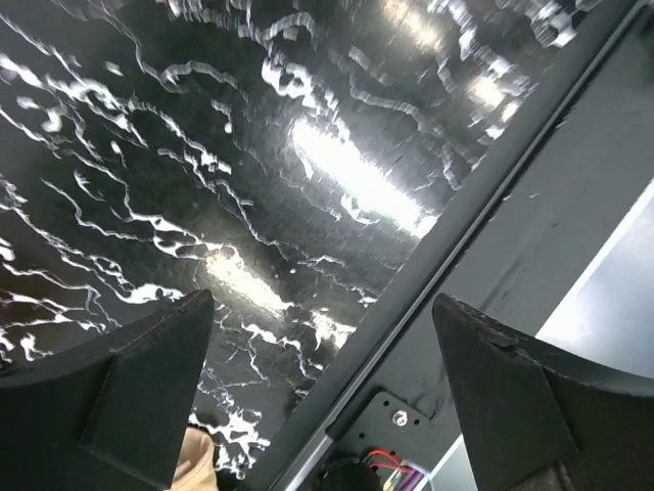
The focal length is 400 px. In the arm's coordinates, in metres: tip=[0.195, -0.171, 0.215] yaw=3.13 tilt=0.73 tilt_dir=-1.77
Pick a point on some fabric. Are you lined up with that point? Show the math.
Fabric: pixel (194, 473)
Where the gripper would land, going straight down: (287, 236)
Offset right in the image ≈ -0.081 m
Offset up in the image ≈ -0.193 m
Image right, in the arm's axes = (cos(yaw), sin(yaw)) = (cos(3.13), sin(3.13)) = (-1.000, 0.012)
Image up, in the arm's axes = (-sin(yaw), cos(yaw)) = (-0.012, -1.000)
Move = offset right × image right + offset up × image up = -0.081 × (-1.000, 0.012) + (-0.193) × (-0.012, -1.000) = (0.083, 0.192) m
New position = tip + move = (0.195, -0.171) + (0.083, 0.192) = (0.278, 0.021) m
Length of the move = √(0.083² + 0.192²) = 0.209 m
Lined up (within 0.02 m)? 0.209 ≥ 0.02, so no
